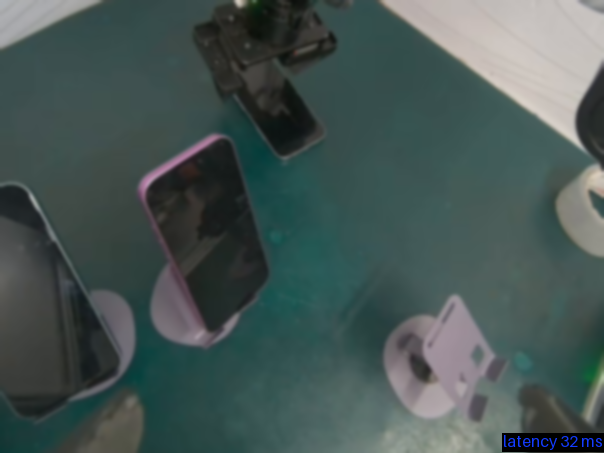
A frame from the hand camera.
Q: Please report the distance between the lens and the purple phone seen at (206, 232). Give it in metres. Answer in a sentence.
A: The depth is 0.284 m.
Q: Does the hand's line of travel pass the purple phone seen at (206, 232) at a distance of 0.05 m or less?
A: no
